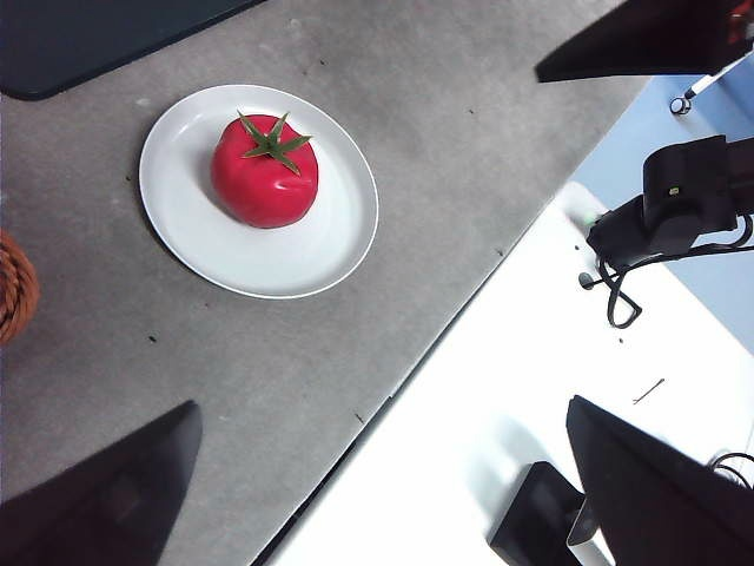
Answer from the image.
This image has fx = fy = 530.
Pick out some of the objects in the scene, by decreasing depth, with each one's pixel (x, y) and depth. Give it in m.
- black plastic device: [694, 189]; 0.450 m
- white plate: [310, 256]; 0.434 m
- black tray: [48, 47]; 0.399 m
- red tomato: [265, 172]; 0.378 m
- brown wicker basket: [19, 285]; 0.291 m

